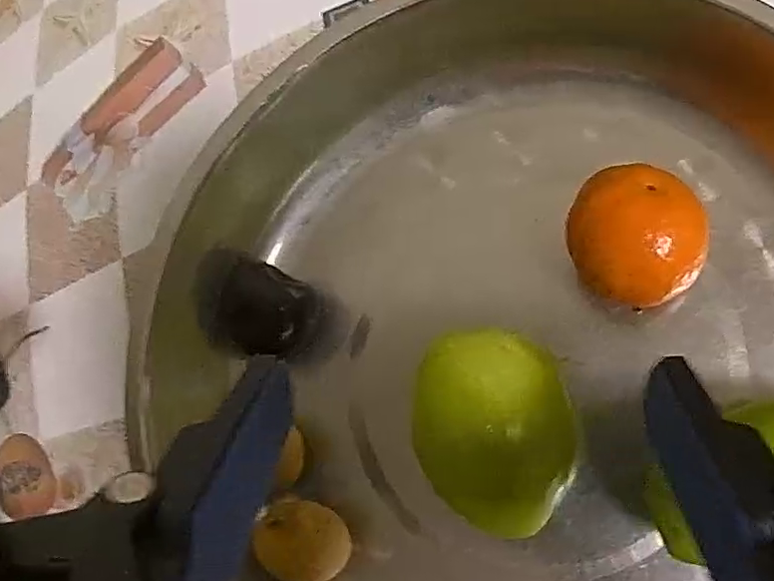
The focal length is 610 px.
- Is the orange at (635, 226) too wide to fit in the gripper, which opens to 9 centimeters? (yes/no)
= no
- Which direction, right or left, would a robot push the steel bowl at (408, 163) to get it to the orange at (635, 226)?
= right
